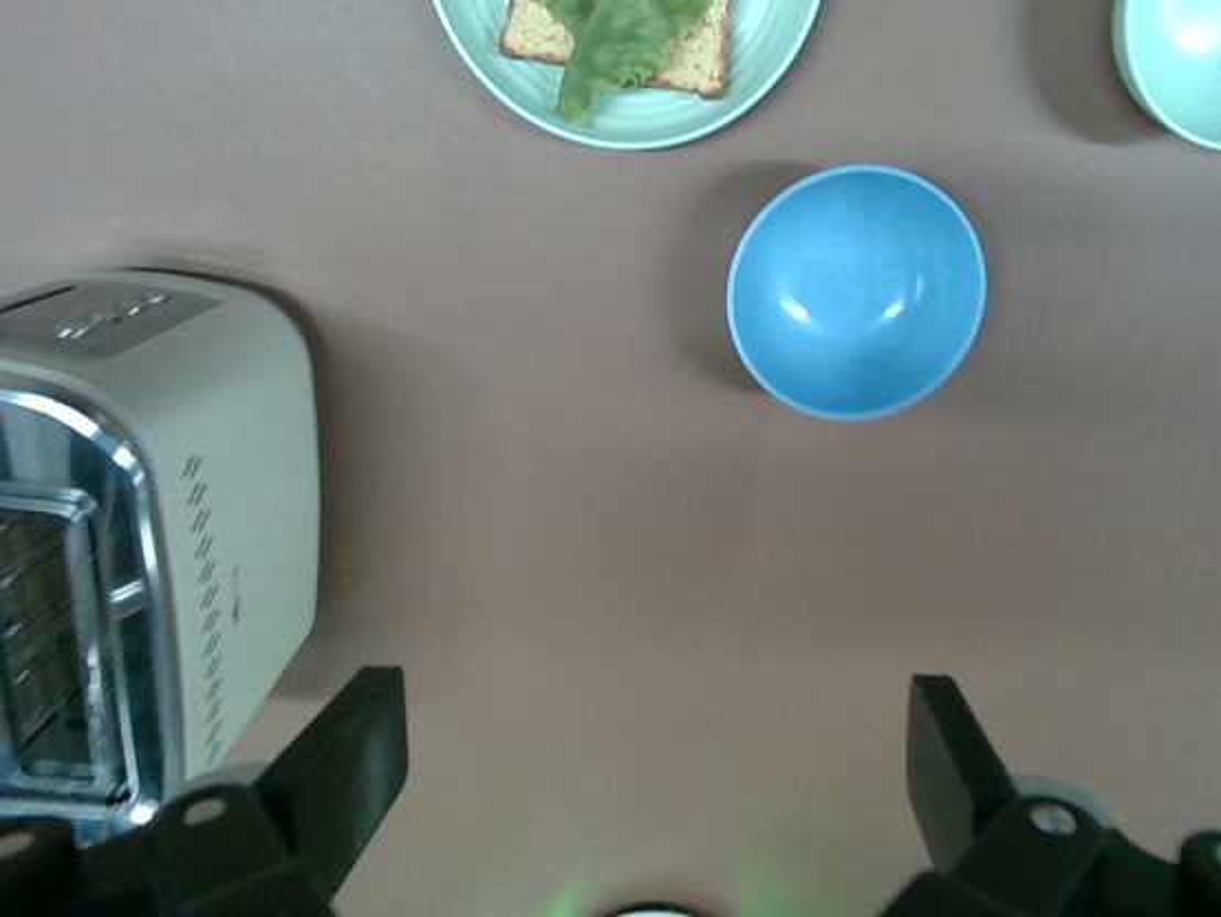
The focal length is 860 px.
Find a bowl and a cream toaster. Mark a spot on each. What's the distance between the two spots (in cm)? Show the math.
Bowl: at (854, 294), depth ≈ 48.3 cm
Cream toaster: at (159, 437), depth ≈ 34.9 cm
Difference in the image plane ≈ 31.7 cm
Depth difference = 48.3 − 34.9 = 13.4 cm
Straight-line distance = √(difference in the image plane² + depth difference²) = √(31.7² + 13.4²) = 34.4 cm
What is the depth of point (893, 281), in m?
0.478
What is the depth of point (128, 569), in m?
0.350
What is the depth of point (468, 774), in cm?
61.3
